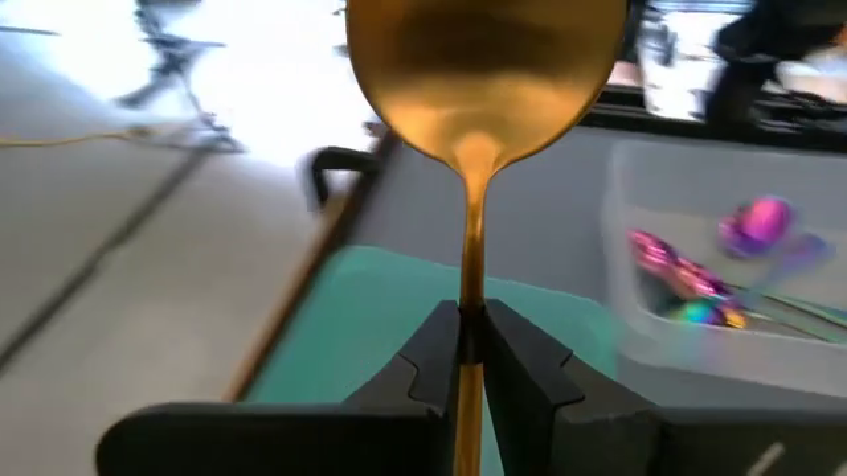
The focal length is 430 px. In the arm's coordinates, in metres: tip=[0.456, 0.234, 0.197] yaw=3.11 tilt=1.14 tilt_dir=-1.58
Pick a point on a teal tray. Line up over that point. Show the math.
Teal tray: pixel (359, 332)
Where the gripper would land: (467, 316)
Gap right in the image ≈ -0.073 m
Gap up in the image ≈ 0.114 m, after correcting for the viewing angle (in raw pixels, the point is below the landing spot)
Image right, in the arm's axes = (cos(yaw), sin(yaw)) = (cos(3.11), sin(3.11)) = (-1.000, 0.032)
Image up, in the arm's axes = (-sin(yaw), cos(yaw)) = (-0.032, -1.000)
Move = gap right × image right + gap up × image up = -0.073 × (-1.000, 0.032) + 0.114 × (-0.032, -1.000) = (0.069, -0.116) m
Goal = tip + move = (0.456, 0.234) + (0.069, -0.116) = (0.525, 0.118) m
Distance to move = √(0.069² + (-0.116)²) = 0.135 m
Lined up before moving (within 0.02 m)? 0.135 ≥ 0.02, so no
